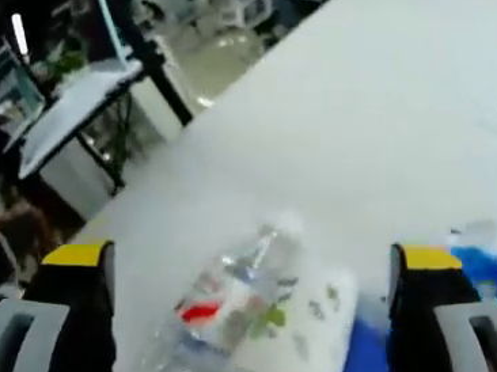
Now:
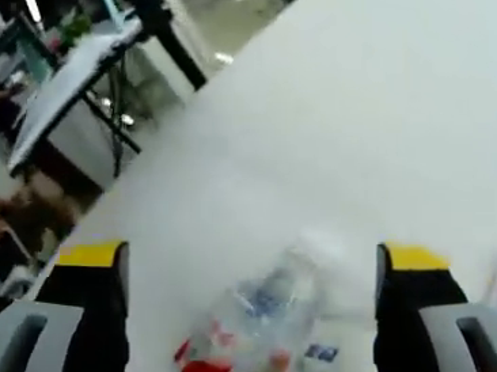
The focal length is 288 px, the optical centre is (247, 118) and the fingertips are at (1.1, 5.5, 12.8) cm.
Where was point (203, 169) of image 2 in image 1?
[194, 185]
